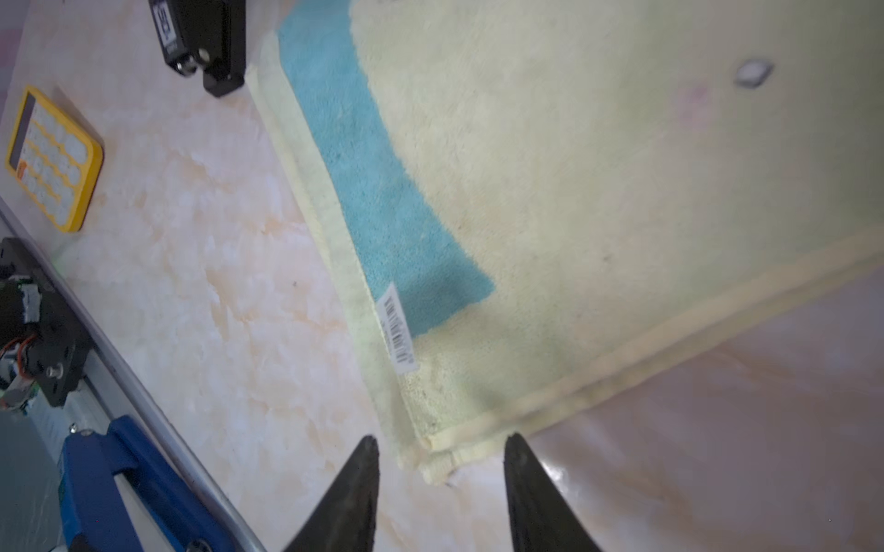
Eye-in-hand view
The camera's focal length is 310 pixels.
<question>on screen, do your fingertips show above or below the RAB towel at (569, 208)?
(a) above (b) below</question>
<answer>(b)</answer>
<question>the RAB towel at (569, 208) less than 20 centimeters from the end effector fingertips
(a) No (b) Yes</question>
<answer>(b)</answer>
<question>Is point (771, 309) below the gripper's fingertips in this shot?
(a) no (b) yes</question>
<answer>(a)</answer>
